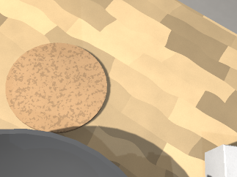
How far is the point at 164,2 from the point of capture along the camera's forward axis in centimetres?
28.7

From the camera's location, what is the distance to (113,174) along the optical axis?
157 millimetres

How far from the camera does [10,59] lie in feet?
0.766

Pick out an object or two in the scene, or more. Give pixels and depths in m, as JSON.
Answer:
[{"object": "coaster", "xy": [55, 88], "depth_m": 0.223}]

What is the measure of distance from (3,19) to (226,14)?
1.128m

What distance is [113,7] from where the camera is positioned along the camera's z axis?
274mm

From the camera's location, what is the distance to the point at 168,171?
0.687 ft

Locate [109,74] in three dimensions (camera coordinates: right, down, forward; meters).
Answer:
(-0.009, -0.013, 0.240)

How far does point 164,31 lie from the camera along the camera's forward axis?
0.270m

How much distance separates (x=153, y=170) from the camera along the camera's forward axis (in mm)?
208

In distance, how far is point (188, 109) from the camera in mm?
236

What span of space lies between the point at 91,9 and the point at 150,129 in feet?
0.447

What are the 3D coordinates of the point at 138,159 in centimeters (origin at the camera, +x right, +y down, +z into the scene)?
(1.6, 5.8, 21.0)

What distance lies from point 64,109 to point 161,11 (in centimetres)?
15.0
